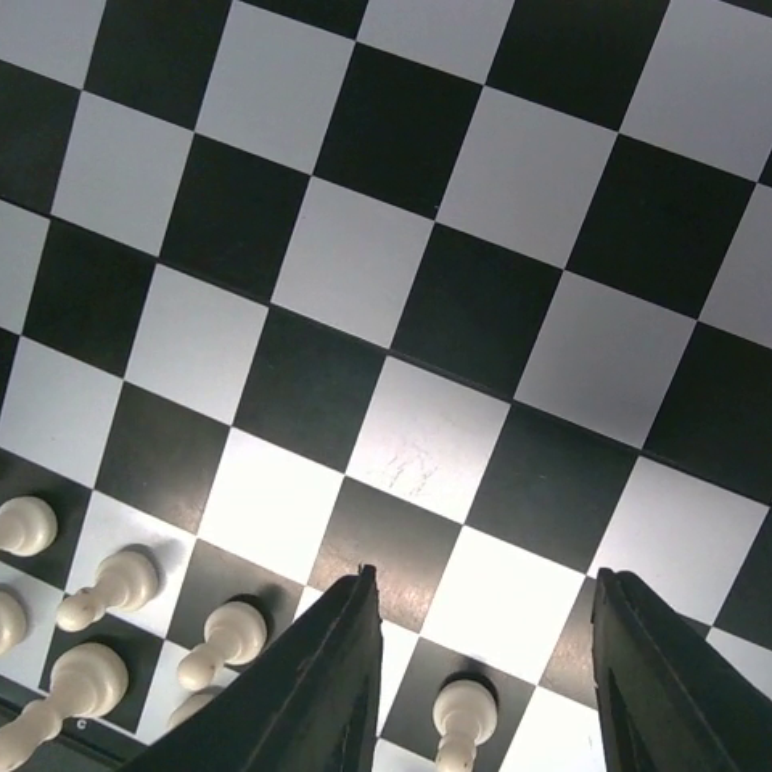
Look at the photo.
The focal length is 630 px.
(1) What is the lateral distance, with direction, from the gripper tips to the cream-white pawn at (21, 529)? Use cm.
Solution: 12.0 left
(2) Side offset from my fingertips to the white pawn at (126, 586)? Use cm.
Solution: 9.0 left
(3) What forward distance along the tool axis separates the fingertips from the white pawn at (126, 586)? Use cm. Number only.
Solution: 4.7
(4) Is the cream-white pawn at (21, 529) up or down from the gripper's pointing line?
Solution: down
